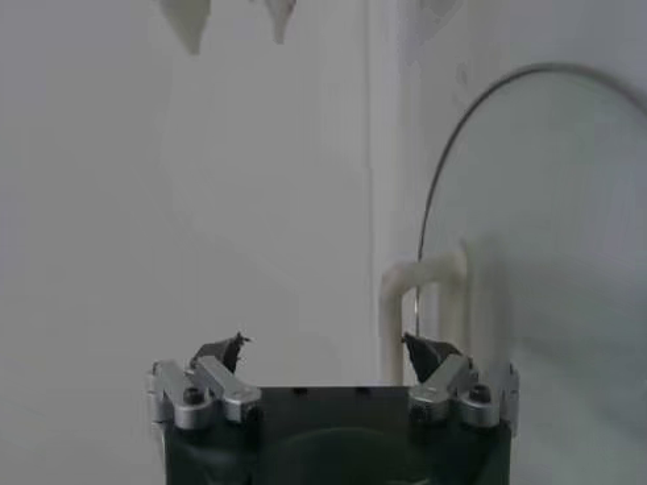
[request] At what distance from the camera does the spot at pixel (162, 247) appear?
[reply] About 514 millimetres from the camera.
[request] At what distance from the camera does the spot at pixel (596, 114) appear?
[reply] About 171 millimetres from the camera.
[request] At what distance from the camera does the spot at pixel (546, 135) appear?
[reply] About 201 millimetres from the camera.
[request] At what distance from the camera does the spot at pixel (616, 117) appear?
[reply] About 163 millimetres from the camera.
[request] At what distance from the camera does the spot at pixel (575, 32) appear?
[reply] About 180 millimetres from the camera.
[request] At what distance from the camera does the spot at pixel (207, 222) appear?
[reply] About 524 millimetres from the camera.
